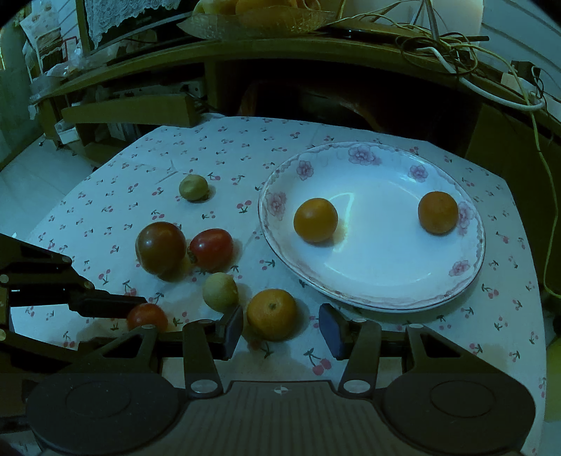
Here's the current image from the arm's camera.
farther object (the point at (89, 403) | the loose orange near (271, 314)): The loose orange near (271, 314)
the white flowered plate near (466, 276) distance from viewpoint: 13.7 cm
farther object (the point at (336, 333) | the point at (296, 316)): The point at (296, 316)
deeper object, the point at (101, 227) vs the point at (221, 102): The point at (221, 102)
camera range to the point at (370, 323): 9.8 cm
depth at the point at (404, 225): 20.1 cm
